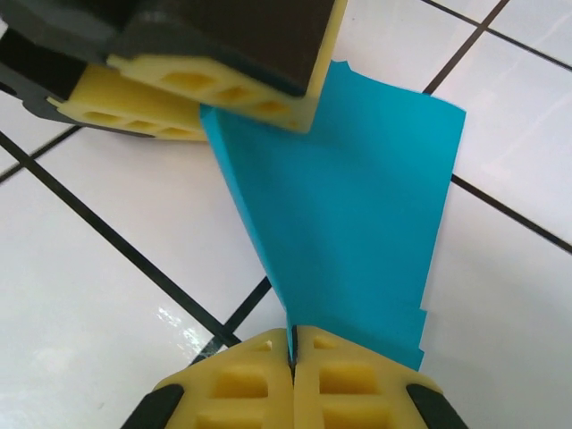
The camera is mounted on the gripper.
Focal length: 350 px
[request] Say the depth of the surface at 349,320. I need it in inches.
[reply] Approximately 4.3 in.
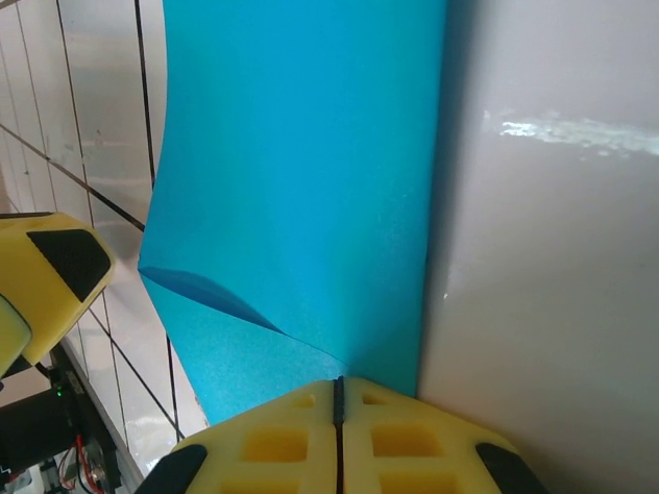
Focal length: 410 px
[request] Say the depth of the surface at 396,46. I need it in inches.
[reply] Approximately 2.6 in.
